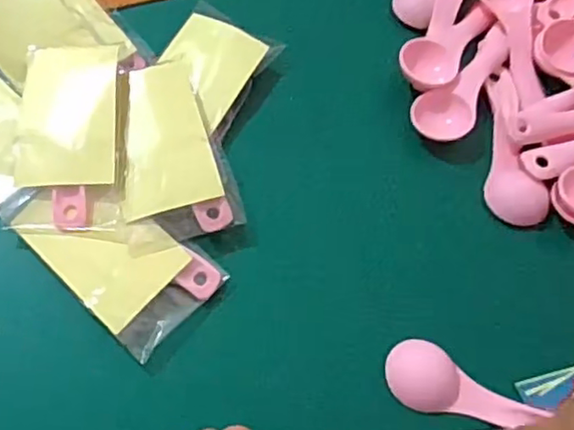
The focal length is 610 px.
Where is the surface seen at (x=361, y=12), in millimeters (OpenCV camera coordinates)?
(49, -141, 435)

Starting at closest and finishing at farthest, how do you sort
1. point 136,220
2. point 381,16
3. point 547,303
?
point 136,220
point 547,303
point 381,16

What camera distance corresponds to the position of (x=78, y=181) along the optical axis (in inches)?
13.16

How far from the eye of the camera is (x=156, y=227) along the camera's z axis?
0.344m

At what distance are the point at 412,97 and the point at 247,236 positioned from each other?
0.462 feet

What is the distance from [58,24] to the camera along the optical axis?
14.50 inches

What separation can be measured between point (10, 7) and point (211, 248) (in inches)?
8.10

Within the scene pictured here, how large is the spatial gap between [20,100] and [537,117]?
0.323 m

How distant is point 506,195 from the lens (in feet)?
1.295

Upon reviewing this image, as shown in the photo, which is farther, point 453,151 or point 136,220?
point 453,151

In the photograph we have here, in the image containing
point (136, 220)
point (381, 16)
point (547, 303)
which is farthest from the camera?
point (381, 16)

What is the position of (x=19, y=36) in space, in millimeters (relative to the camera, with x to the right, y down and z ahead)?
(-172, -116, 366)

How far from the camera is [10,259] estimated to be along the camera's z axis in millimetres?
338

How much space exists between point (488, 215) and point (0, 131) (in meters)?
0.300

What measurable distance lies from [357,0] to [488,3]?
0.086 metres

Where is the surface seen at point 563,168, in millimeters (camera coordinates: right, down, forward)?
(157, -29, 395)

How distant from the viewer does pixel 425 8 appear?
1.422 ft

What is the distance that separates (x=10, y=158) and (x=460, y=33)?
0.300 meters

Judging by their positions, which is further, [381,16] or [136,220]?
[381,16]

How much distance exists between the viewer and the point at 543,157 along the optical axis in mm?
396

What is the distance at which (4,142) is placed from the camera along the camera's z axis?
0.342 meters

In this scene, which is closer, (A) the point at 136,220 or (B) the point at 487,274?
(A) the point at 136,220

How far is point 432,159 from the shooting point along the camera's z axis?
407 mm
